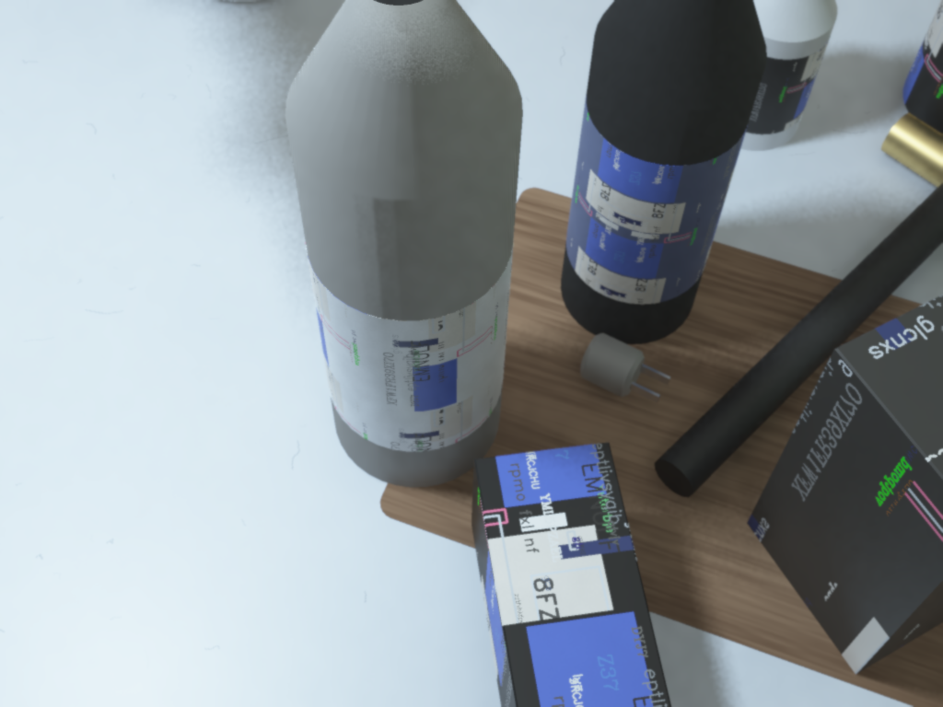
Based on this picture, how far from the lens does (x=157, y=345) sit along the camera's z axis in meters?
0.67

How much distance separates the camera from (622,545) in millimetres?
537

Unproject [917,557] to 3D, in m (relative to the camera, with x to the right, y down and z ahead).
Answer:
(0.177, 0.081, 0.490)

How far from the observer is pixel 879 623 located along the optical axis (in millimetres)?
540

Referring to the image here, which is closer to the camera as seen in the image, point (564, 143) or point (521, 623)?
point (521, 623)

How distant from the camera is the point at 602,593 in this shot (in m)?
0.53

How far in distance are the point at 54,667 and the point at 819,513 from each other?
360 millimetres

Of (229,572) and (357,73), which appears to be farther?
(229,572)

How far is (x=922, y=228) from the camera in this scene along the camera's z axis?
692 mm

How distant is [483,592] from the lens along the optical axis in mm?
597

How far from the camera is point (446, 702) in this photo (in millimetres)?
573

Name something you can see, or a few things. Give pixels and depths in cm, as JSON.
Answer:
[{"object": "plug", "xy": [618, 367], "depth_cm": 64.0}]

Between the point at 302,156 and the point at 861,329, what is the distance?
37.5 centimetres

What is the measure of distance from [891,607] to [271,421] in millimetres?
320

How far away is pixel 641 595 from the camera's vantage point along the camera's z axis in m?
0.53

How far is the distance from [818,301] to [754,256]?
0.04 metres

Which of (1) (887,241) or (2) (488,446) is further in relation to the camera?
(1) (887,241)

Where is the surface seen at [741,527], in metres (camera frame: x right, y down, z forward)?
(0.136, 0.088, 0.622)
